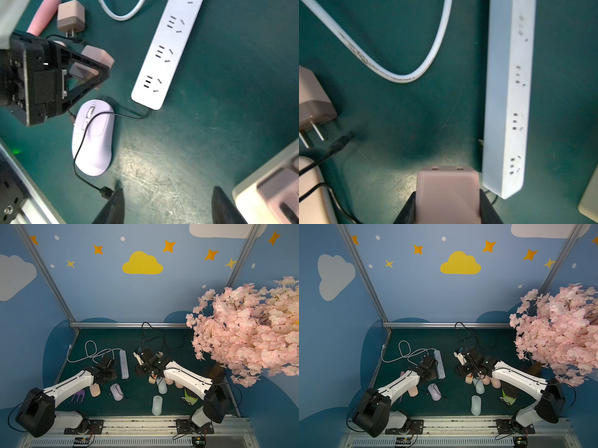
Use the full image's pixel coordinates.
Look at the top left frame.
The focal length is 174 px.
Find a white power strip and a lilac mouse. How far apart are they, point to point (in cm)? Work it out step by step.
White power strip: pixel (174, 28), depth ≈ 24.7 cm
Lilac mouse: pixel (92, 141), depth ≈ 25.6 cm
Offset across the image ≈ 19.3 cm
Depth offset = 25.6 − 24.7 = 0.9 cm
Distance = √(offset across the image² + depth offset²) = √(19.3² + 0.9²) = 19.3 cm
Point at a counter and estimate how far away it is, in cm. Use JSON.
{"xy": [266, 63], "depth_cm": 23.7}
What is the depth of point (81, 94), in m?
0.179
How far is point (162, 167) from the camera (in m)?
0.256
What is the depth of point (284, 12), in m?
0.240
